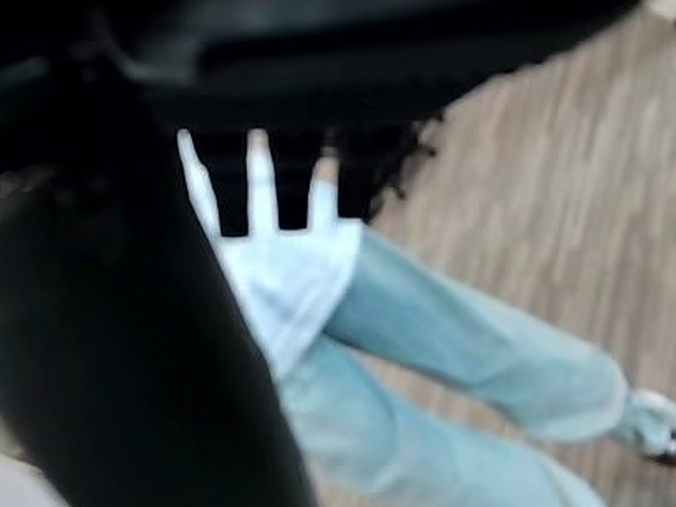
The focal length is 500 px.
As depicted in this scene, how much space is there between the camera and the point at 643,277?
128.7cm

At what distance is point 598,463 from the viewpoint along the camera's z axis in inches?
44.80

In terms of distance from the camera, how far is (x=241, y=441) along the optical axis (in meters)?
0.089

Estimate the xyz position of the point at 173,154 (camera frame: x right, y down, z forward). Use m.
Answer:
(-0.026, -0.015, 0.075)

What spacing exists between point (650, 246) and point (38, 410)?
1.477 m

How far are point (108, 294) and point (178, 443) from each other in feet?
0.098

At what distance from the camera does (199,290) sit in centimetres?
7.7

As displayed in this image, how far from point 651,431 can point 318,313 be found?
704 millimetres

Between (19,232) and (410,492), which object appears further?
(410,492)

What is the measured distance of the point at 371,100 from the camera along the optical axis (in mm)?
109

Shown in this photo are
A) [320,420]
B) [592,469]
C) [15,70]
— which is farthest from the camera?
[592,469]

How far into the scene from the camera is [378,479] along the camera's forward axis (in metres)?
0.639

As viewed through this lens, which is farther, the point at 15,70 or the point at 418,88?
the point at 418,88

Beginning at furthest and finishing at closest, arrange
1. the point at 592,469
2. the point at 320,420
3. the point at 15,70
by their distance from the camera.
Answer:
1. the point at 592,469
2. the point at 320,420
3. the point at 15,70

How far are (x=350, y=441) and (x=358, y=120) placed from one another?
1.863 ft

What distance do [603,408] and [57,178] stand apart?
84.8cm

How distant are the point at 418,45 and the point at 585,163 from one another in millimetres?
1735

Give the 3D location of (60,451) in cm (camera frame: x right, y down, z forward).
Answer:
(-4.3, 3.0, 7.4)

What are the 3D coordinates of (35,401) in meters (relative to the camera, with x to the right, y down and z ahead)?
(-0.045, 0.022, 0.070)

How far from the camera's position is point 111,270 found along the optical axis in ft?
0.222

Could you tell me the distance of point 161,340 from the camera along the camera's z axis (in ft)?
0.243

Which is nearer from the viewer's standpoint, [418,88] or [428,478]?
[418,88]

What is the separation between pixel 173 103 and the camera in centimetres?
8.9
